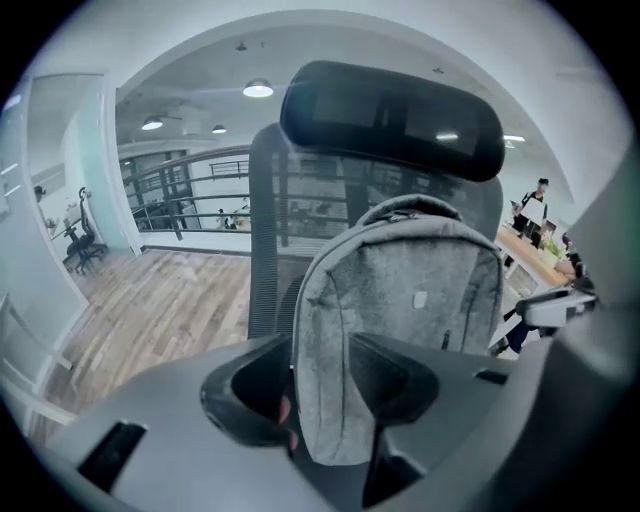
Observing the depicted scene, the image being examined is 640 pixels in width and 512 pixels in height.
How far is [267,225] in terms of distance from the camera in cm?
24.8

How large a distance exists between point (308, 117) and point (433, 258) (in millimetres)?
246

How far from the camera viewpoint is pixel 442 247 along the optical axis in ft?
0.409

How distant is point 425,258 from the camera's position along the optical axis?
0.126 meters

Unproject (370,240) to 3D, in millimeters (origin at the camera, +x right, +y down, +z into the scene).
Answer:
(45, -14, 127)

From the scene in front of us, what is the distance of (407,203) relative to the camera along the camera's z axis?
6.27 inches

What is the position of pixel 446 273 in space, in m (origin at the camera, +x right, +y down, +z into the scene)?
(0.129, 0.017, 0.126)

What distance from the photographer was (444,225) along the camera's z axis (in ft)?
0.413

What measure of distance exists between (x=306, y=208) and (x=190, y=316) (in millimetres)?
1150

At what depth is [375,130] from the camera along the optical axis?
0.586ft

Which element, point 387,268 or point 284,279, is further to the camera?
point 284,279

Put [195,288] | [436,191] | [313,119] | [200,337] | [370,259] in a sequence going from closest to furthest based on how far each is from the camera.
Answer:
[370,259], [313,119], [436,191], [200,337], [195,288]

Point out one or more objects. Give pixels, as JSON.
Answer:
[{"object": "headrest", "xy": [390, 118]}]

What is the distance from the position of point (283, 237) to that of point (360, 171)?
0.167m

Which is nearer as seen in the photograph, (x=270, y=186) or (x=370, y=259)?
(x=370, y=259)

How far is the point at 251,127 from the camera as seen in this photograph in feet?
13.800

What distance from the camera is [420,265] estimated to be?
12.7 cm

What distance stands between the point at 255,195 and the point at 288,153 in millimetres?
92
